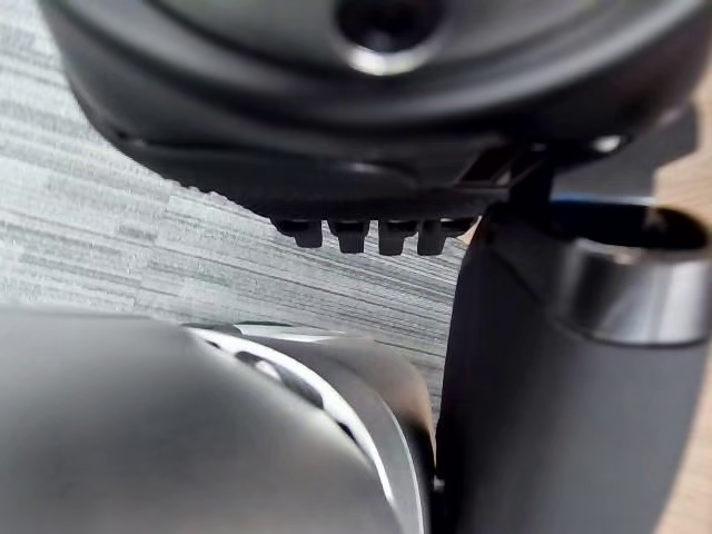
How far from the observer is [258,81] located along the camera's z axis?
0.123ft

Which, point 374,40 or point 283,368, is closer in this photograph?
point 374,40

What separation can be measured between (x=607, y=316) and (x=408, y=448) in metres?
0.051

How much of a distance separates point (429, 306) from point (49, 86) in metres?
0.667

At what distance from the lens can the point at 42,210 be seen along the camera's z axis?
1.443 ft

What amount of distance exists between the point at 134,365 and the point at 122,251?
49.8 cm

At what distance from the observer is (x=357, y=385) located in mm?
82

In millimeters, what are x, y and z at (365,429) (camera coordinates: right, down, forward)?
(-1, 32, 74)

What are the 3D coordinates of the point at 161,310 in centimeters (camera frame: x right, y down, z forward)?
(-29.8, 3.7, 47.3)

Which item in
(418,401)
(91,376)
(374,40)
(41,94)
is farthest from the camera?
(41,94)

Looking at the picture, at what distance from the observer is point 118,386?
0.215ft

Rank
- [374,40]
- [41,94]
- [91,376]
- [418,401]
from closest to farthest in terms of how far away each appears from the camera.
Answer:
[374,40] → [91,376] → [418,401] → [41,94]

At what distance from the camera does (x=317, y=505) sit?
2.18 inches

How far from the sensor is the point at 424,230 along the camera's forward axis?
0.125 meters

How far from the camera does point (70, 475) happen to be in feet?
0.160

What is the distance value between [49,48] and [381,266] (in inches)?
23.10

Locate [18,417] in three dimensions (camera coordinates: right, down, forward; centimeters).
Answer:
(-5.9, 2.2, 5.4)

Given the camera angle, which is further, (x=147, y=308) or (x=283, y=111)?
(x=147, y=308)

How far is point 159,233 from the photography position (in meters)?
0.482

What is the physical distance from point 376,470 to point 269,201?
0.061m

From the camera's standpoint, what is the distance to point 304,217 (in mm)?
96

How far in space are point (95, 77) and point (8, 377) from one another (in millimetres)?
59
